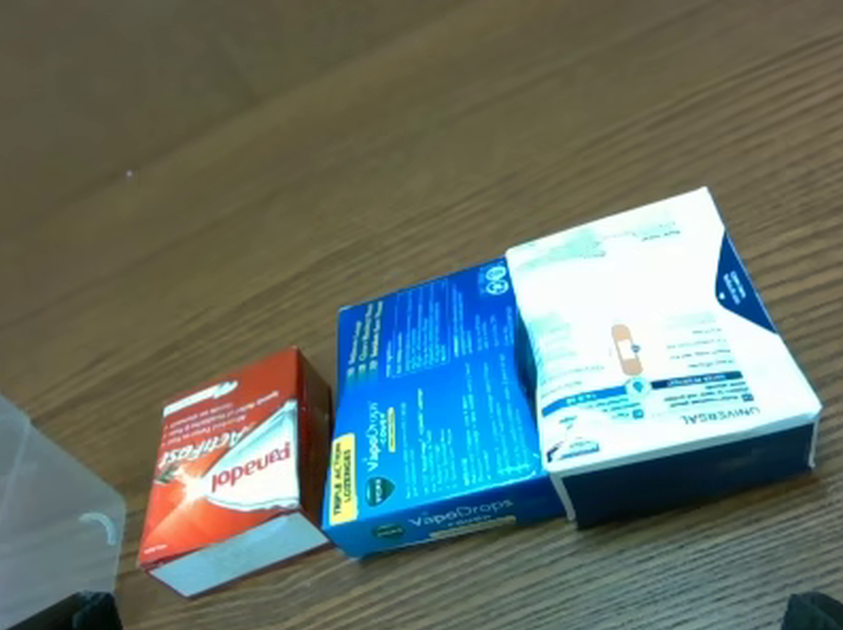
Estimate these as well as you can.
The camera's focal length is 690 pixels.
1. Which object, the red box at 241,469 or the blue box at 438,476, has more distance to the camera?
The red box.
2. Would the blue box at 438,476 make it through a 45 millimeters-wide passage? Return a boolean.
False
